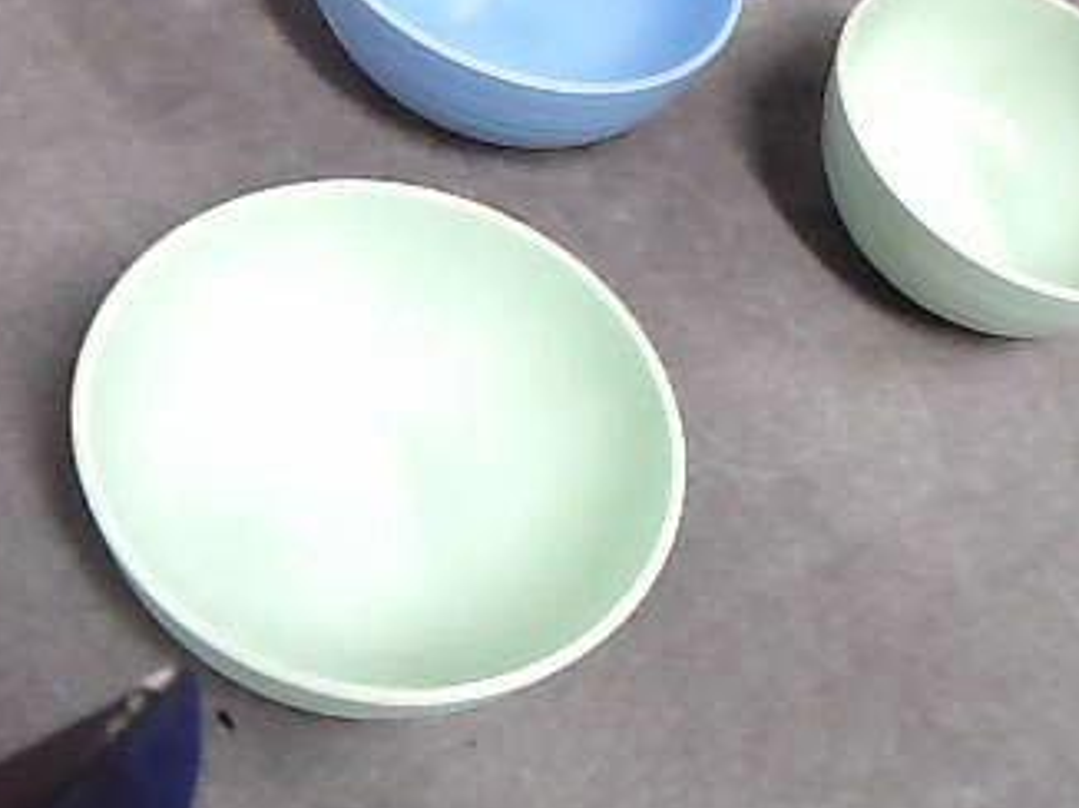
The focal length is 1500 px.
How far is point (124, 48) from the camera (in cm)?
43.7
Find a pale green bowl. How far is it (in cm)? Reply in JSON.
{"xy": [375, 435], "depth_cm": 38.8}
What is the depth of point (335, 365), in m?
0.389
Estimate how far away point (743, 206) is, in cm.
49.6
